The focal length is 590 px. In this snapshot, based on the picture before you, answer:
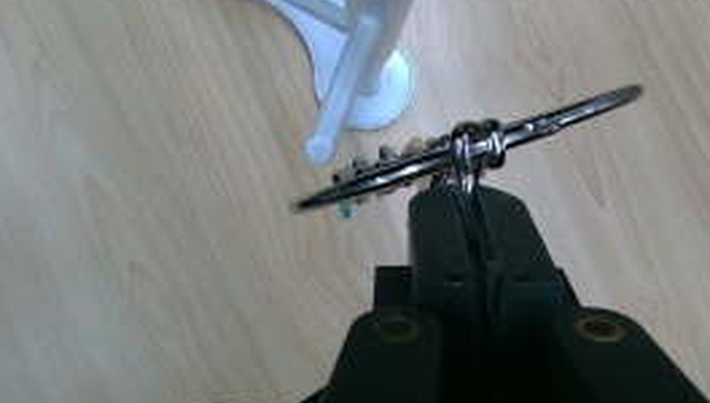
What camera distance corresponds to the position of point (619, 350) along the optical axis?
64 millimetres

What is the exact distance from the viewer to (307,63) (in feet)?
1.147

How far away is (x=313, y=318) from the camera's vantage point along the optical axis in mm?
359

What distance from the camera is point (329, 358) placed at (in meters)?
0.361

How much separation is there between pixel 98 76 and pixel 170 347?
0.536 ft

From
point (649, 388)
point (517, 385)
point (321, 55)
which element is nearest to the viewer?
point (649, 388)

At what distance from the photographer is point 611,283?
361 mm

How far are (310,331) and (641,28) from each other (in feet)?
0.918

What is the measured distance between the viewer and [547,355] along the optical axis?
71 millimetres

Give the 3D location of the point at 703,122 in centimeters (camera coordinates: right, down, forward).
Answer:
(22.4, -5.1, 35.5)

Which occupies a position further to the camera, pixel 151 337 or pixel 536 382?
pixel 151 337

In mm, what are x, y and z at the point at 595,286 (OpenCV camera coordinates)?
(154, 54, 361)

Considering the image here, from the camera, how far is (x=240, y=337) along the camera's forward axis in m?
0.359

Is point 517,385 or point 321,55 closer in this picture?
point 517,385

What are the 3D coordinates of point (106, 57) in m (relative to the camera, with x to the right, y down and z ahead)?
(-0.141, -0.082, 0.348)

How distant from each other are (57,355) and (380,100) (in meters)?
0.240

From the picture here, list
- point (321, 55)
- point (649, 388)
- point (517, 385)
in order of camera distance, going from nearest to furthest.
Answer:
point (649, 388) → point (517, 385) → point (321, 55)

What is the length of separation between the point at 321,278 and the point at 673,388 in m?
0.306

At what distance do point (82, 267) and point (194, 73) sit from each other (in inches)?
5.12

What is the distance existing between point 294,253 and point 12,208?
0.161 metres

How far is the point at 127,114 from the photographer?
0.350 meters

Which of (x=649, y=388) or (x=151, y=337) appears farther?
(x=151, y=337)

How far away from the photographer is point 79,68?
0.348m
